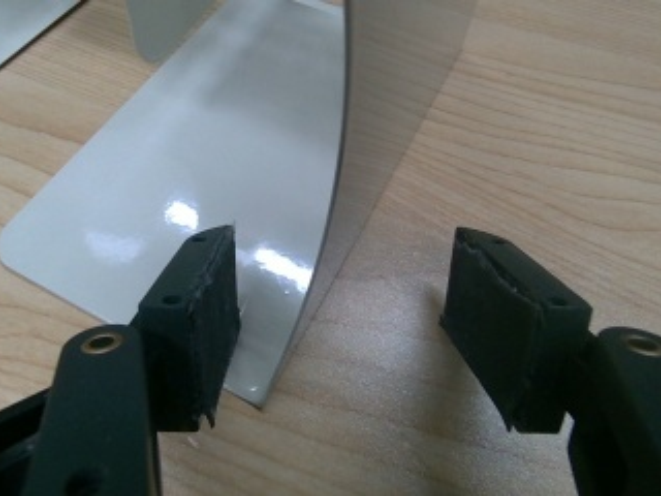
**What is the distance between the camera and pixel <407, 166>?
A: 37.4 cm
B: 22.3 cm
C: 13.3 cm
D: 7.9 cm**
C

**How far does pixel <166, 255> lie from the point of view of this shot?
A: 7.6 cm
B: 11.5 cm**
B

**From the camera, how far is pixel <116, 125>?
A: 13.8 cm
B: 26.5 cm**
A

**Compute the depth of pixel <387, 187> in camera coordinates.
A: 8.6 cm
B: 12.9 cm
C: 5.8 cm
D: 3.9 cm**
B

